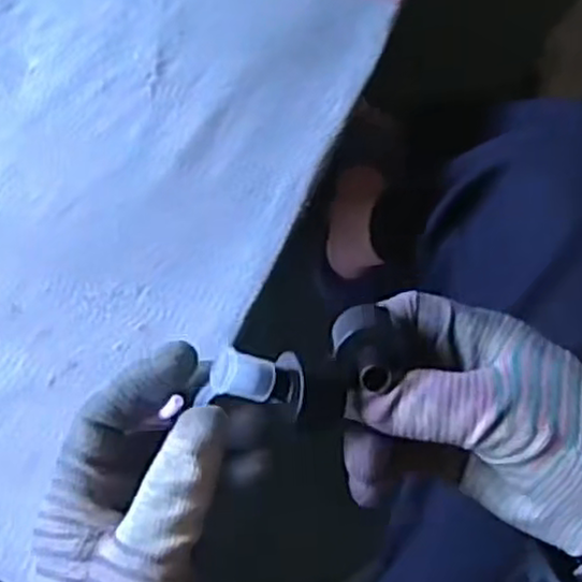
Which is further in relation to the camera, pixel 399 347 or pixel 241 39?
pixel 241 39

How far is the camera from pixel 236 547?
0.859 meters

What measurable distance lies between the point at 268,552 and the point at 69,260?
0.503 meters

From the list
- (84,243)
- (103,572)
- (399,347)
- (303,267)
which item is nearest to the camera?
(103,572)

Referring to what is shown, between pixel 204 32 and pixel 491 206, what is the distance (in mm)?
228

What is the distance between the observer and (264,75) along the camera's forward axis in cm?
50.6

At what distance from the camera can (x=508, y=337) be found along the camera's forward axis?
315mm

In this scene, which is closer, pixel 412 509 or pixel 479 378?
pixel 479 378

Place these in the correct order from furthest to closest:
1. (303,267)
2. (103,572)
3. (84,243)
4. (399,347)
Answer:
(303,267) > (84,243) > (399,347) > (103,572)

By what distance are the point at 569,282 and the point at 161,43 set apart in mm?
309

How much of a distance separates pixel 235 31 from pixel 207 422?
1.057 ft

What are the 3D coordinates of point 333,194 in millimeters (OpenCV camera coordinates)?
(49, -112, 867)

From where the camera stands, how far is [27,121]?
0.499 m

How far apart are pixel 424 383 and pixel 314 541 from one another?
0.619 meters

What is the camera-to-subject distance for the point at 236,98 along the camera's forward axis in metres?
0.504

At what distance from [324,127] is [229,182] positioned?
0.074m

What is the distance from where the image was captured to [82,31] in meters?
0.510

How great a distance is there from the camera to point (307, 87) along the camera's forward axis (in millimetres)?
503

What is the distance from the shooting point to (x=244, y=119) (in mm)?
502

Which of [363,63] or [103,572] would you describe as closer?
[103,572]

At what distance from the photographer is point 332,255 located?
0.901 meters

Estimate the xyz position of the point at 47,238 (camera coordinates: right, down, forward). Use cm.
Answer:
(-15.6, -3.4, 48.3)

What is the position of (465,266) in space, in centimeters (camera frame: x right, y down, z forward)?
(11.8, -1.7, 50.8)
